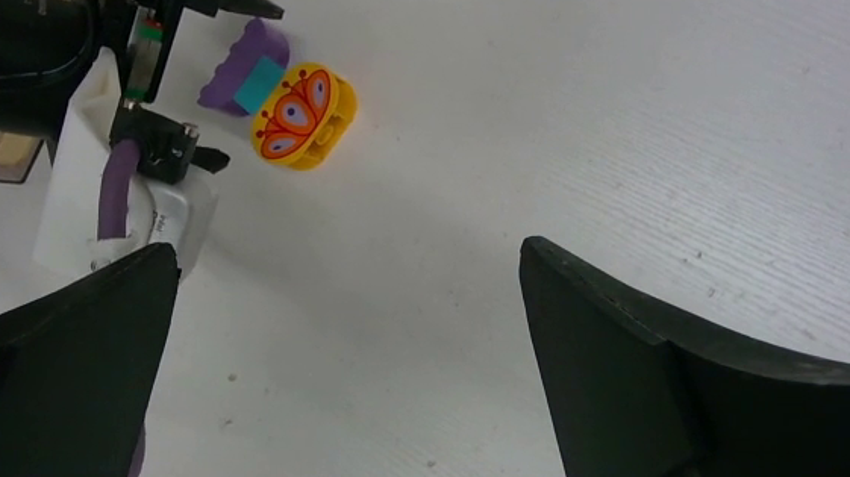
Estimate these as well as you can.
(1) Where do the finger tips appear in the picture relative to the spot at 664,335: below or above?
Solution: above
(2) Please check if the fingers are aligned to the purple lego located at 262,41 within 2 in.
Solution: no
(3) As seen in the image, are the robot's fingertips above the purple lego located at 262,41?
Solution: no
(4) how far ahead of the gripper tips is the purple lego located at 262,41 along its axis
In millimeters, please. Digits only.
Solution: 203
